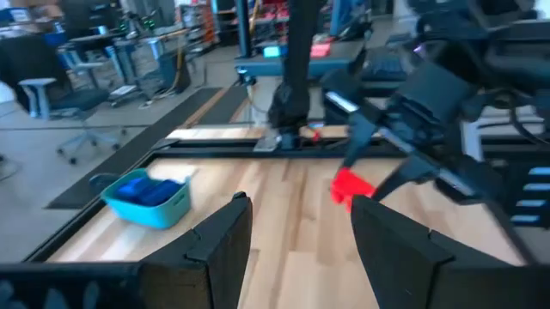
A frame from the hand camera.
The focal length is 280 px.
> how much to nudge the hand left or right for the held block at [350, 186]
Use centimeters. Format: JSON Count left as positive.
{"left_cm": -5.8}
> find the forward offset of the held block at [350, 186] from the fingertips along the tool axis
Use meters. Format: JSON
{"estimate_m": 0.142}
